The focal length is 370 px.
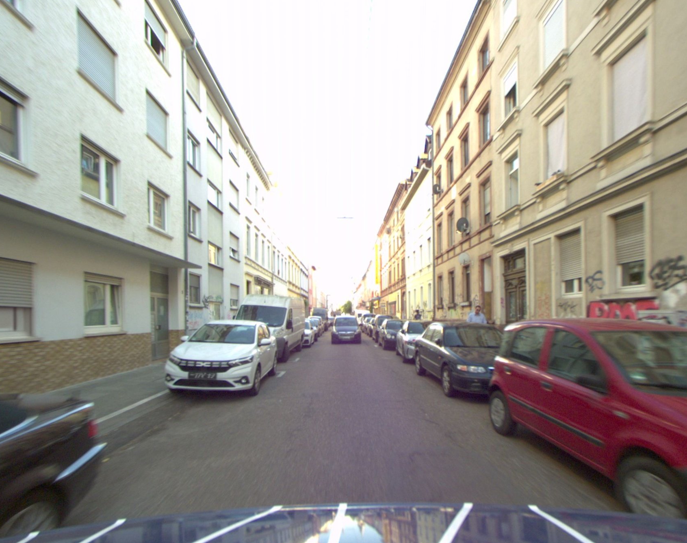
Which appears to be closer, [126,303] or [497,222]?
[126,303]

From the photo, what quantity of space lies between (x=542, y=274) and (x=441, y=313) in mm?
12054

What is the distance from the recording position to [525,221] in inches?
500

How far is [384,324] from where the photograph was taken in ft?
60.7

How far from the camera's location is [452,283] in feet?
70.6

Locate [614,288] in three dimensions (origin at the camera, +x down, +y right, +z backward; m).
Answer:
(0.42, 6.22, -8.50)

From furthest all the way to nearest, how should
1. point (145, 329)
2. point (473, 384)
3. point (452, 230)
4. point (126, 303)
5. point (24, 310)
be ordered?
point (452, 230) > point (145, 329) > point (126, 303) > point (24, 310) > point (473, 384)

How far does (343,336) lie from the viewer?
20.2 metres

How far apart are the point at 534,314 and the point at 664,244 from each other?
5.07 meters

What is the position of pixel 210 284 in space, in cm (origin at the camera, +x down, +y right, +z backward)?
(64, -578, -1616)

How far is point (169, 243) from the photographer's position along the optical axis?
12.4 meters

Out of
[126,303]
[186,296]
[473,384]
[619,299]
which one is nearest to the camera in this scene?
[473,384]

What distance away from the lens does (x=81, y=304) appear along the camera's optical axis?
812cm

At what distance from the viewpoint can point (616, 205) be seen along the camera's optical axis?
8.58m

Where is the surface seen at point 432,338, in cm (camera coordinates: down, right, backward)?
(169, 220, -905)

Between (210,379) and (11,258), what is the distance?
392 centimetres

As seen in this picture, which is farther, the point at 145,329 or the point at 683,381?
the point at 145,329

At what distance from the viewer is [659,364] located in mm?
3116

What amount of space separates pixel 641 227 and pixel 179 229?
13.1 meters

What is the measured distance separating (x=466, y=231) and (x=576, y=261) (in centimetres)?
819

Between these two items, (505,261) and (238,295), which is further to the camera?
(238,295)

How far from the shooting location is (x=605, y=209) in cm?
890

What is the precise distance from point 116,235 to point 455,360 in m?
8.67
